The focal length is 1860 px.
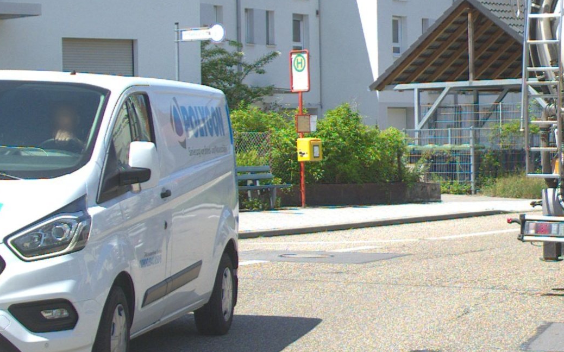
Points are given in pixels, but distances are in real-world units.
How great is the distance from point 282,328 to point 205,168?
2244mm

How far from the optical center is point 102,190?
1132cm

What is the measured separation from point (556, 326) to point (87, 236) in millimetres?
5653

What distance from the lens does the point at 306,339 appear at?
566 inches

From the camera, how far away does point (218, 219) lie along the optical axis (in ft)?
44.7

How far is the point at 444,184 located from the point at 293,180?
441 centimetres

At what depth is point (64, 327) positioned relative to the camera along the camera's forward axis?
10.9 metres

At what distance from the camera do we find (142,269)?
1152 centimetres

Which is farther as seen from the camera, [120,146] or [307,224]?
[307,224]

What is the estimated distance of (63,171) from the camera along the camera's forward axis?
11264mm

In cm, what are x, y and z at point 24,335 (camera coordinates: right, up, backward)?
(-148, -91, -1081)

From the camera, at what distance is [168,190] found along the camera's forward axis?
1184cm

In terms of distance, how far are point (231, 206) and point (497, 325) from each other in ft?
9.12

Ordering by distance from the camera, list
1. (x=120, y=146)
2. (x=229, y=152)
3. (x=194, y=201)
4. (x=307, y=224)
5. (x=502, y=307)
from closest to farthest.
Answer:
(x=120, y=146) < (x=194, y=201) < (x=229, y=152) < (x=502, y=307) < (x=307, y=224)

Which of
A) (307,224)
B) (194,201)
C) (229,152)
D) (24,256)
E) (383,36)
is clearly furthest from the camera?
(383,36)

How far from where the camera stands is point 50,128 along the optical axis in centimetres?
1297

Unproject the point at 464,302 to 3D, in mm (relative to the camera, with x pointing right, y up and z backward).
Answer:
(1721, -1184, -17447)

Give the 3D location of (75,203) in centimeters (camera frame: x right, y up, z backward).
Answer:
(-122, -17, -1111)

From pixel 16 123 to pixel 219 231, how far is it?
168 centimetres

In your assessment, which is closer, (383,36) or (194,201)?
(194,201)

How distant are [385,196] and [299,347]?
23.3 meters

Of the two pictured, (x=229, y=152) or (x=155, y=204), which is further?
(x=229, y=152)

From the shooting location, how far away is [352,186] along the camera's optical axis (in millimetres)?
36314
